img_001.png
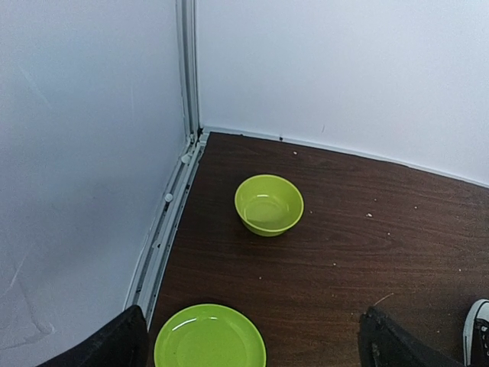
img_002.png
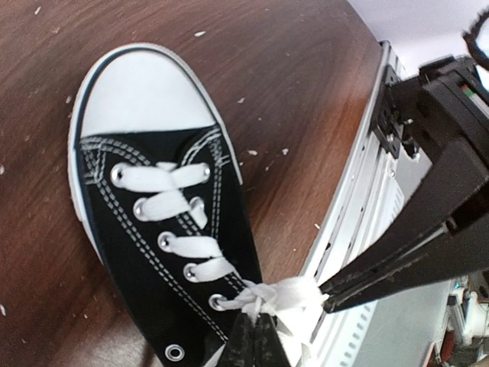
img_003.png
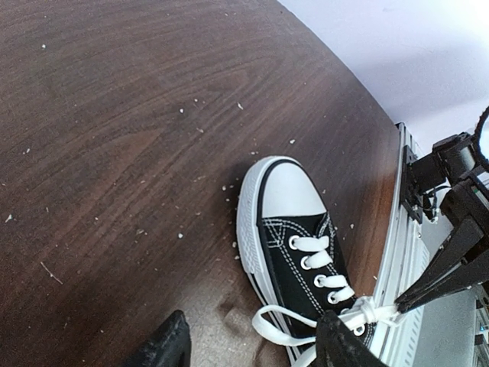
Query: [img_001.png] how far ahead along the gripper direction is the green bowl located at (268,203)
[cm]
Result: 34.9
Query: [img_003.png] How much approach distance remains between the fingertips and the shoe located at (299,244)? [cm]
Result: 7.6
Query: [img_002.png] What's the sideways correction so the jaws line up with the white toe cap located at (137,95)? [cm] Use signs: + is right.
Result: -5.3
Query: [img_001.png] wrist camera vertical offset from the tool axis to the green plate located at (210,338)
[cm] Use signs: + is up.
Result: -23.0
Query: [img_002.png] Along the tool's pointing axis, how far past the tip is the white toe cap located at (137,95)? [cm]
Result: 4.8
